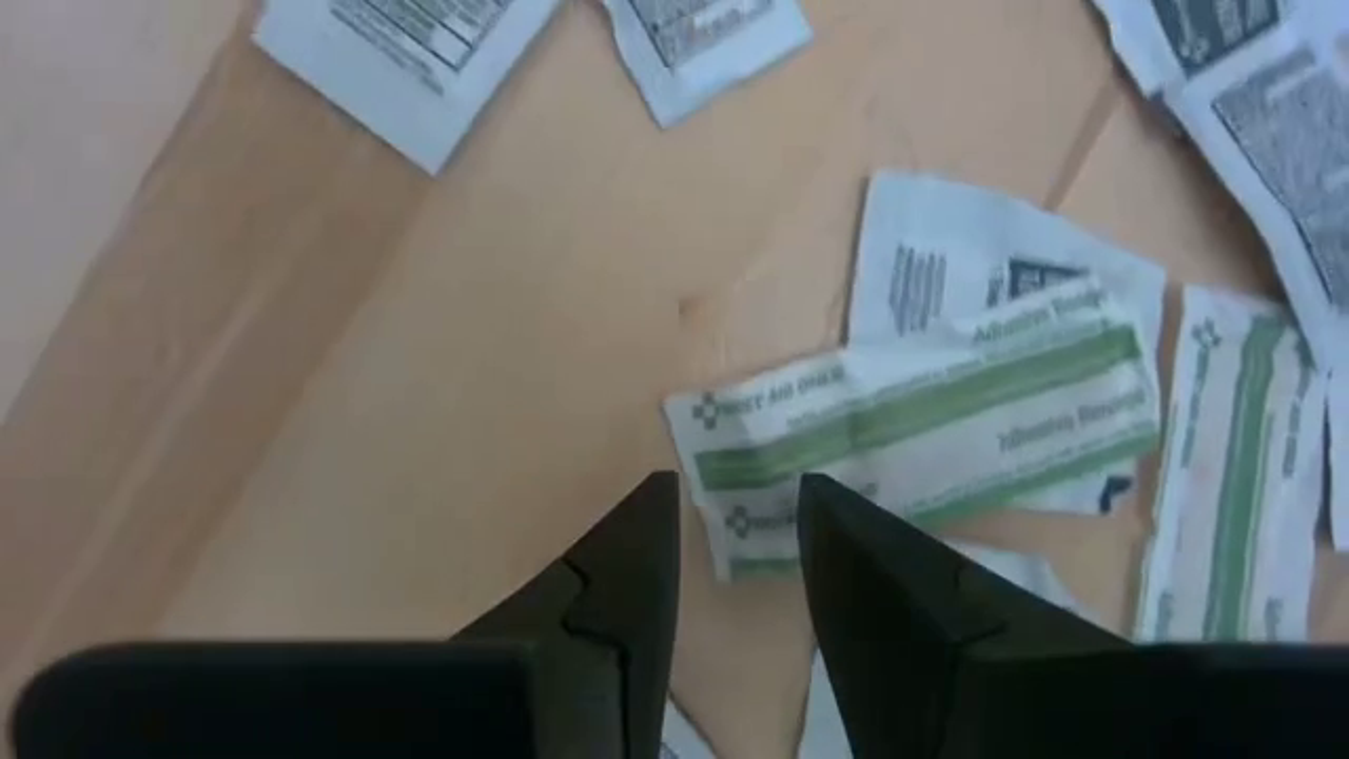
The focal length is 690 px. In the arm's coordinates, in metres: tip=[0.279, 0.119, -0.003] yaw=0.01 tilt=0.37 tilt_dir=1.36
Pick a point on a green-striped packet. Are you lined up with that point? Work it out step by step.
Green-striped packet: pixel (728, 452)
Where the gripper would land: (736, 493)
Offset right in the picture ≈ -0.002 m
Offset up in the picture ≈ 0.007 m
Picture right, in the arm's axes = (cos(yaw), sin(yaw)) = (cos(0.01), sin(0.01)) = (1.000, 0.010)
Picture up, in the arm's axes = (-sin(yaw), cos(yaw)) = (-0.010, 1.000)
Move = offset right × picture right + offset up × picture up = -0.002 × (1.000, 0.010) + 0.007 × (-0.010, 1.000) = (-0.002, 0.007) m
New position = tip + move = (0.279, 0.119) + (-0.002, 0.007) = (0.277, 0.126) m
Length of the move = √((-0.002)² + 0.007²) = 0.007 m
Lined up (within 0.02 m)? 0.007 < 0.02, so yes
